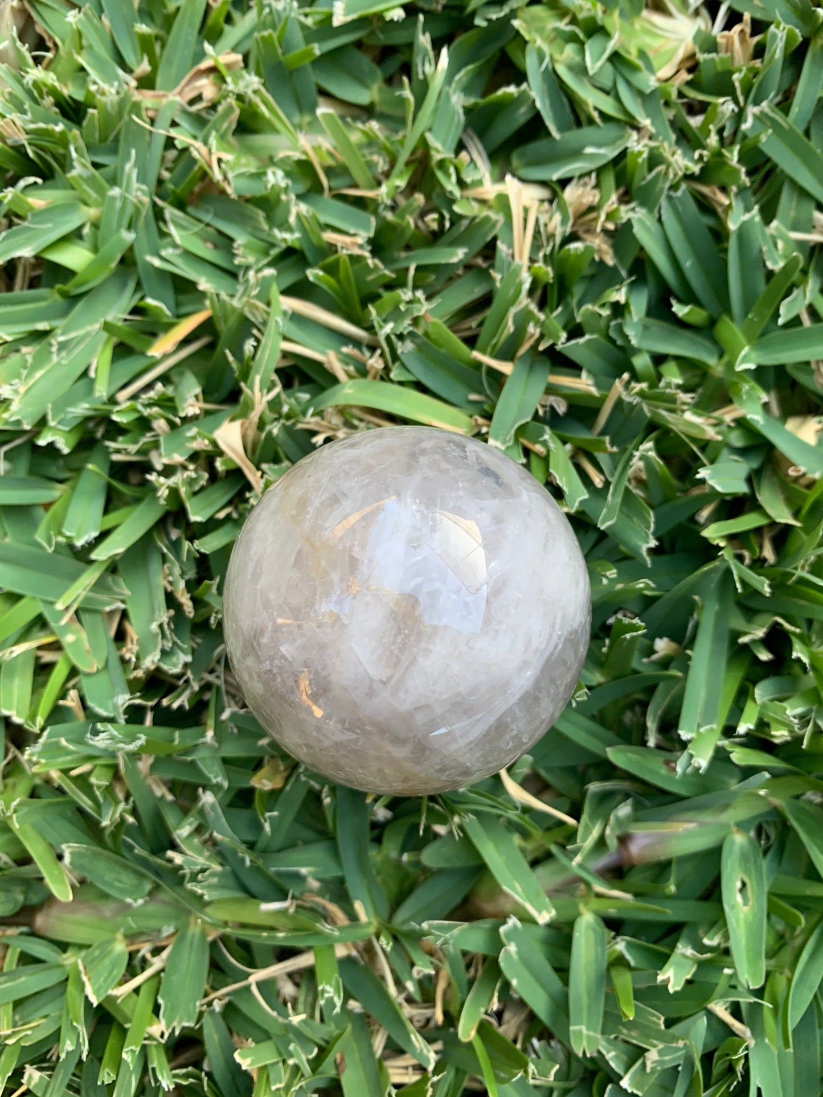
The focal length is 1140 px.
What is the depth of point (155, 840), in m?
0.24
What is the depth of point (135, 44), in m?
0.25
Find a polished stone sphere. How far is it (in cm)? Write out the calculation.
Position in the image: (407, 611)
Endpoints: (351, 436), (463, 782)
Apparent span = √((463 - 351)² + (782 - 436)²) = 364 px
True span ≈ 6.0 cm
Distance from the camera = focal length · true span / apparent span = 1140 · 6.0 / 364 = 18.8 cm
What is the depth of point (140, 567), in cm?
24.2
